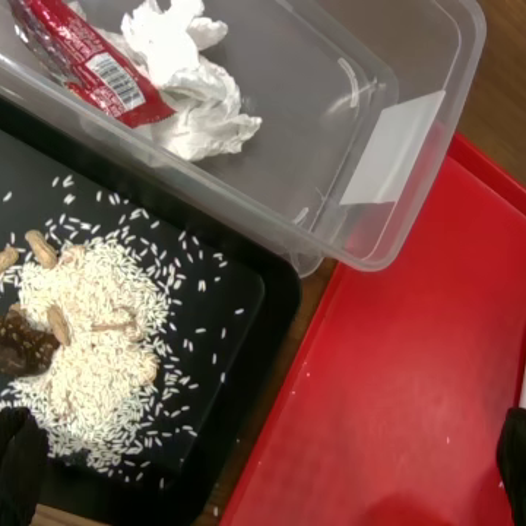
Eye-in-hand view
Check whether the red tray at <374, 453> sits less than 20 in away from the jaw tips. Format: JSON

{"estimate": true}

